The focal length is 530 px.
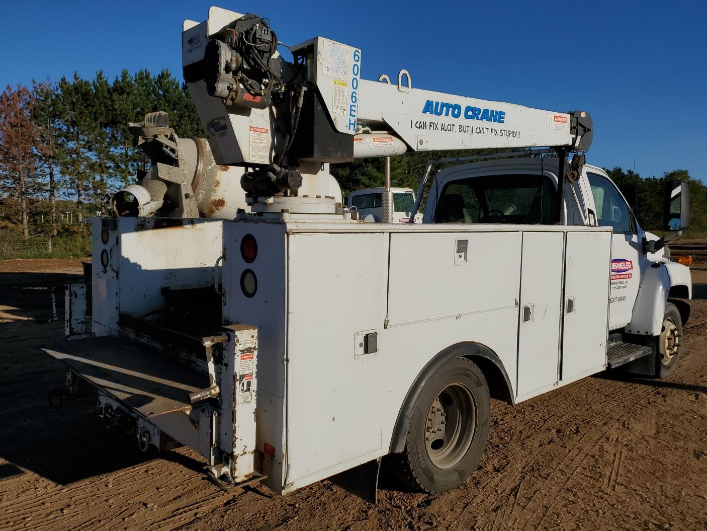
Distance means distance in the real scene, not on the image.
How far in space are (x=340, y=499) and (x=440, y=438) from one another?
0.78 meters

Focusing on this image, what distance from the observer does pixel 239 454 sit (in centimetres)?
255

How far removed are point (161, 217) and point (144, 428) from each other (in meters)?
1.94

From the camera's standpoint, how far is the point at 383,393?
297 centimetres

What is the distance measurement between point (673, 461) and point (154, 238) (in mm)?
4469

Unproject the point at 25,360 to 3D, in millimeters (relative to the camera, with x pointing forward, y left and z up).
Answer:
(6815, 4180, -1212)

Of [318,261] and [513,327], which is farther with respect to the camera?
[513,327]

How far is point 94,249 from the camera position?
4.48 m

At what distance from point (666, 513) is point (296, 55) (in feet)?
12.4

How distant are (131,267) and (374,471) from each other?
2472 millimetres

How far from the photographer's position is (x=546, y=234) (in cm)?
414

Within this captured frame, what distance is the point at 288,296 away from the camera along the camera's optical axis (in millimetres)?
2518

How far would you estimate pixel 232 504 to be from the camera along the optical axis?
3486 mm

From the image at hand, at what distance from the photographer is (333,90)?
336 cm

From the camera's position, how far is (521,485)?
12.3 feet

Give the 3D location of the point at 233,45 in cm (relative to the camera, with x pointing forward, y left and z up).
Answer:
(295, 66, 122)

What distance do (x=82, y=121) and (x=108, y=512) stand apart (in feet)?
89.3

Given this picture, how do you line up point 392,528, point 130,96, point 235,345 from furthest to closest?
point 130,96 > point 392,528 > point 235,345

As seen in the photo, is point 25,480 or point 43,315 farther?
point 43,315

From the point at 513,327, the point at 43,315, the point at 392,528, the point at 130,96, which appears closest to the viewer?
the point at 392,528

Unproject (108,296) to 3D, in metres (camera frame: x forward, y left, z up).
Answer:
(4.28, 1.96, -0.25)

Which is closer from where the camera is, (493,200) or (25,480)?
(25,480)

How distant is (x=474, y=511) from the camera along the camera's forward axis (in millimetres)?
3396
